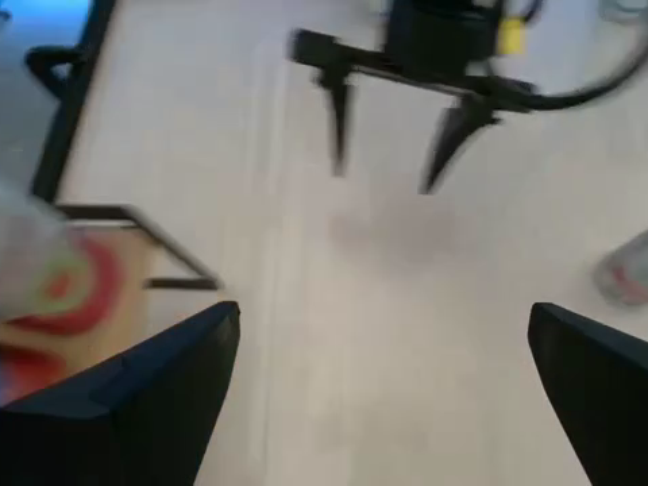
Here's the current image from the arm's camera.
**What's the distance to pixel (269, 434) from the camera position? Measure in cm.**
38.6

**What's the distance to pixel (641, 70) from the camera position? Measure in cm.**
49.6

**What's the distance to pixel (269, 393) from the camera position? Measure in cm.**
39.8

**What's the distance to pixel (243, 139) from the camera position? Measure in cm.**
50.2

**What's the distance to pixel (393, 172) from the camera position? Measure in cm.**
47.3

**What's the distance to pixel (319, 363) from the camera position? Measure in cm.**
40.5

